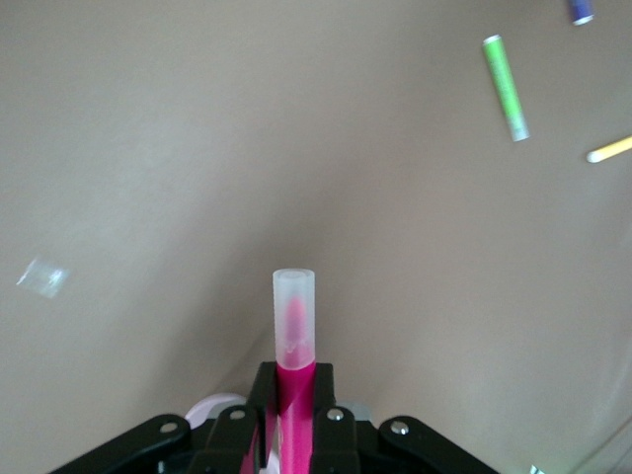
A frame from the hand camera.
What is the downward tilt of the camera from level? About 71°
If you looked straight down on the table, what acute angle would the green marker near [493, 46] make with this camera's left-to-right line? About 70°
